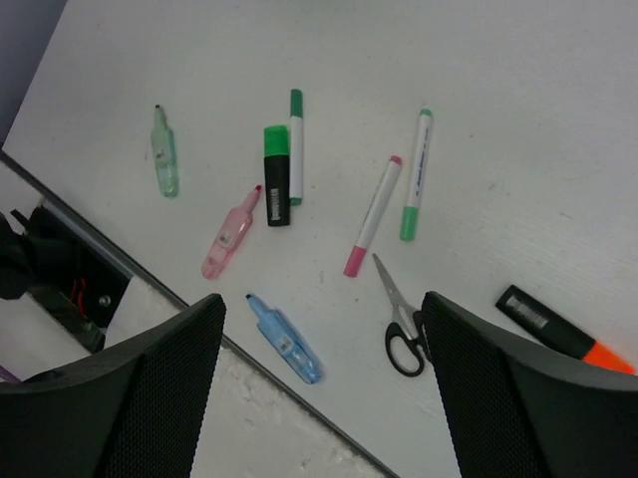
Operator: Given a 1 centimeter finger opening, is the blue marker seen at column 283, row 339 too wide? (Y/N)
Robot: Y
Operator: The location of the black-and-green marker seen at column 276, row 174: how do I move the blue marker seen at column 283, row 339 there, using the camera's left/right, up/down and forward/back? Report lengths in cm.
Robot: 0.9 left / 16.6 up / 1.4 forward
